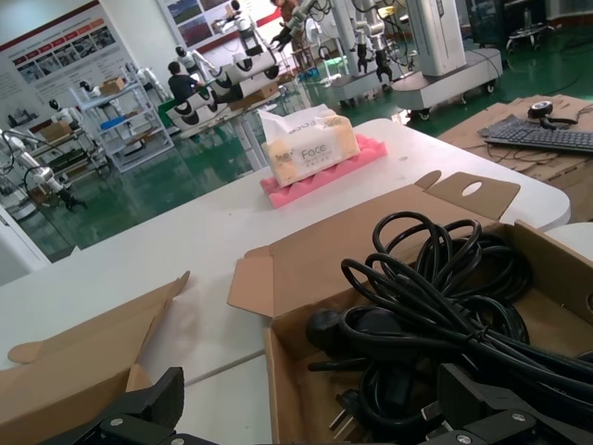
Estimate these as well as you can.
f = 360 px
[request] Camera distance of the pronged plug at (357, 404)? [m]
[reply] approx. 0.250 meters
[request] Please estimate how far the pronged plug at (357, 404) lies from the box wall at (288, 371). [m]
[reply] approx. 0.078 meters
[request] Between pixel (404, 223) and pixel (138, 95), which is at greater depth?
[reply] pixel (138, 95)
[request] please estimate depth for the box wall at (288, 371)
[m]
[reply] approx. 0.310 meters
